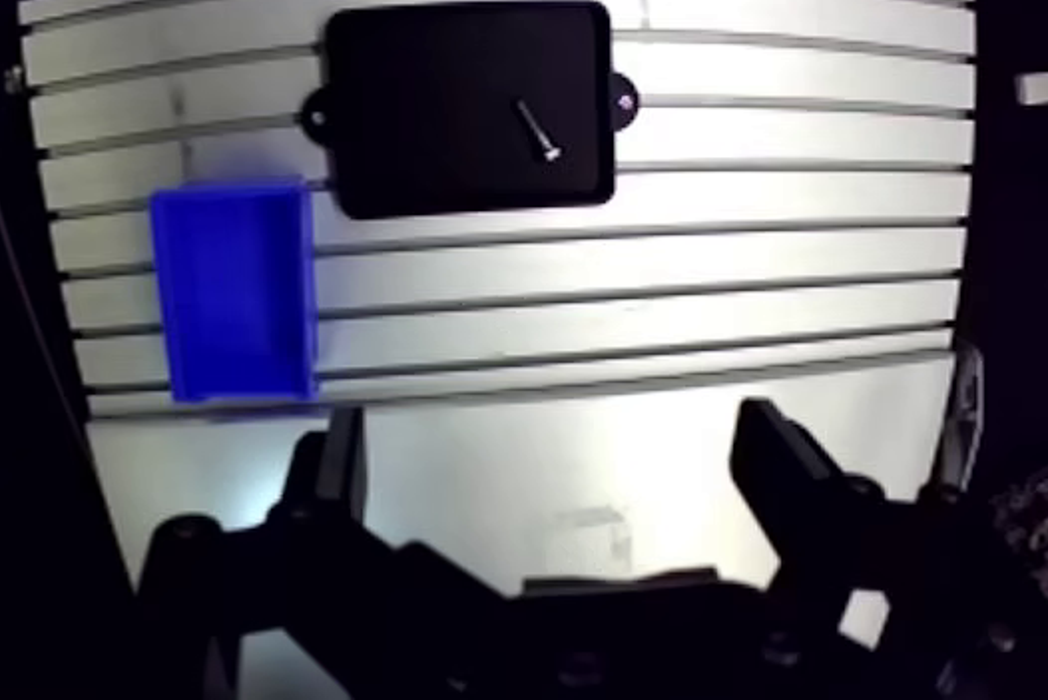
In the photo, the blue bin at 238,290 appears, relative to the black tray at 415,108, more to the left.
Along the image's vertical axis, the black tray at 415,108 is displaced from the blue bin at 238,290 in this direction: up.
